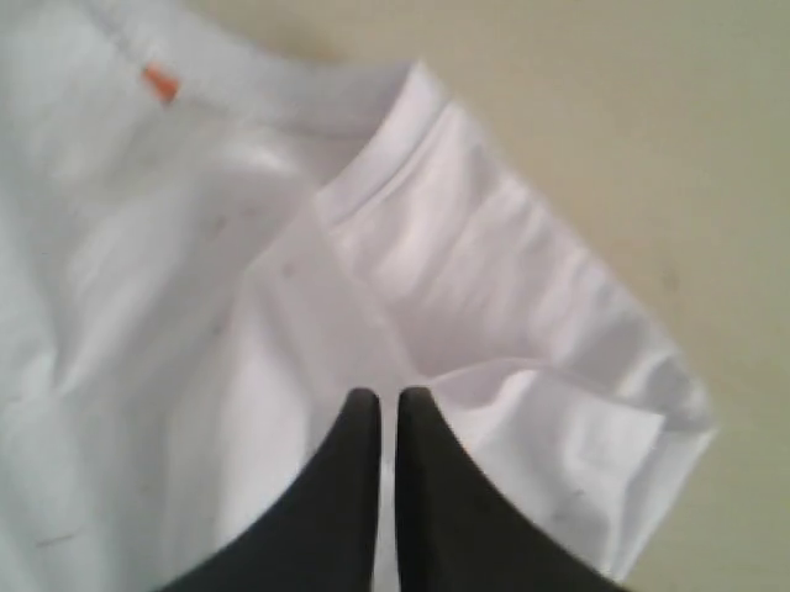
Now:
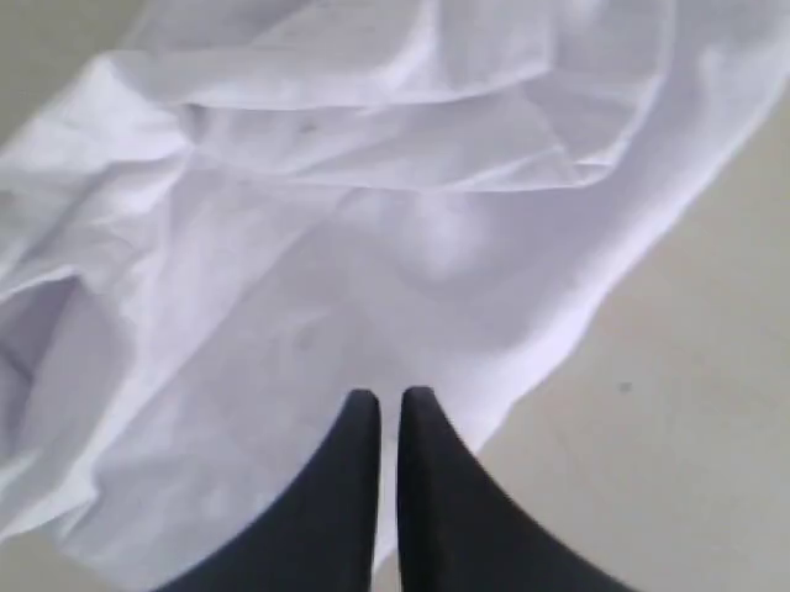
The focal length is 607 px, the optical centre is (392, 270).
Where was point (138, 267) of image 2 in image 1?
out of view
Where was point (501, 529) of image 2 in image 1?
on the gripper
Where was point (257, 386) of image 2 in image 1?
out of view
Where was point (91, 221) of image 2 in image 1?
out of view
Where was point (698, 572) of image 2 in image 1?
out of view
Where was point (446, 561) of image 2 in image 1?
on the gripper
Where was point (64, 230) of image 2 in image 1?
out of view
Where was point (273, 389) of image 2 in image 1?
out of view
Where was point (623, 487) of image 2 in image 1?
out of view
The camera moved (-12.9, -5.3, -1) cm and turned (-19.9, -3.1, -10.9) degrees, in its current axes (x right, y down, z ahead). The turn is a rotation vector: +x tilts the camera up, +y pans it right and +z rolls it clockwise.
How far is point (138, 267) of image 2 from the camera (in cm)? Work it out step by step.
Same point in image 1: out of view, so can't triangulate
Depth ≈ 23.8 cm
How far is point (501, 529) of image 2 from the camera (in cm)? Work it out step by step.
Same point in image 1: it moves with the camera, so can't triangulate
Depth ≈ 7.2 cm
